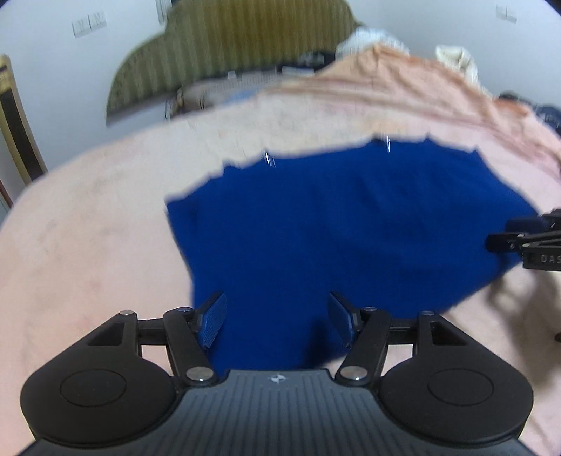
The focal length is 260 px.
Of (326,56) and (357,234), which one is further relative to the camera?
(326,56)

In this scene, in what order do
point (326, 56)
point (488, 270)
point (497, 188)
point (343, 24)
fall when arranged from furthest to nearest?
point (343, 24), point (326, 56), point (497, 188), point (488, 270)

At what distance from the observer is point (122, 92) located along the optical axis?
3.233 ft

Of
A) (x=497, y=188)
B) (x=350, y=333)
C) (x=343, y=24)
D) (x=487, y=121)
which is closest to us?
(x=350, y=333)

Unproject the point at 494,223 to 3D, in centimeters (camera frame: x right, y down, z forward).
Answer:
(22.9, -0.8, 20.1)

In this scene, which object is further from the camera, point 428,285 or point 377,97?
point 377,97

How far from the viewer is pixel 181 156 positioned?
39.7cm

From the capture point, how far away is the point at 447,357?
0.058 m

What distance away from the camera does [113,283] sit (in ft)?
0.690

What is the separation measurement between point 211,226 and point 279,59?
5.147 ft

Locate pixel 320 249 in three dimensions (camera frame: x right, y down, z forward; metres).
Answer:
(0.036, 0.016, 0.214)

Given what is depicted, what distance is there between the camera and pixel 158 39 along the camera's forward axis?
36.73 inches

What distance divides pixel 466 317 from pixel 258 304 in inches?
6.66

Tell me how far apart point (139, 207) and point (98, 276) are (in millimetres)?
112

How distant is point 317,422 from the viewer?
0.144 ft

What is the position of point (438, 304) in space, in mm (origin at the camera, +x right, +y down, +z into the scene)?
(123, 56, 164)

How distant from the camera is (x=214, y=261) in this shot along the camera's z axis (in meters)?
0.213

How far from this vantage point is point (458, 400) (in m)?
0.041

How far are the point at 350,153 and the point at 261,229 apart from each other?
19.9 cm

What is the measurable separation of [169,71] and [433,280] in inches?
55.38

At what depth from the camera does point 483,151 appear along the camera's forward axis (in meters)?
0.351

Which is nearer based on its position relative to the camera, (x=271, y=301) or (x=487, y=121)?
(x=271, y=301)

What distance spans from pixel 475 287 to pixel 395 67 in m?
0.735
